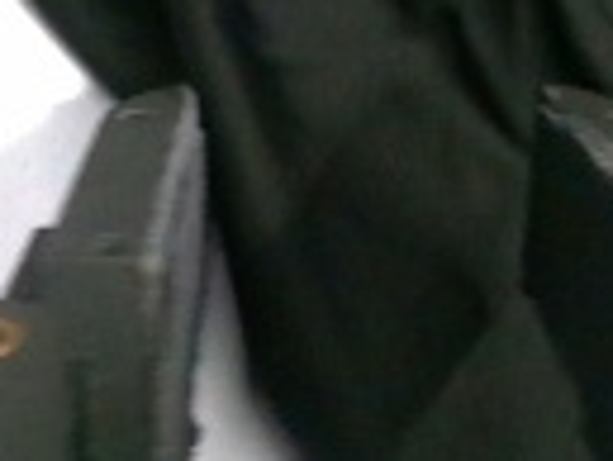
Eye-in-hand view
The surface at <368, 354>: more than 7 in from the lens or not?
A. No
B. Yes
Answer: A. No
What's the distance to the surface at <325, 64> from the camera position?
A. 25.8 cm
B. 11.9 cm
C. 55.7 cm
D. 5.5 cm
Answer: B. 11.9 cm
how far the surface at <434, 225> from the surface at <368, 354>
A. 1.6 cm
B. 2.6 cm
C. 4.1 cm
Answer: A. 1.6 cm
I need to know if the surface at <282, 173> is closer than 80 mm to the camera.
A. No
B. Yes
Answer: A. No
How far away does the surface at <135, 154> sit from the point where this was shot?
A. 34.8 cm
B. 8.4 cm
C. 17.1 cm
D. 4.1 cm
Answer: B. 8.4 cm
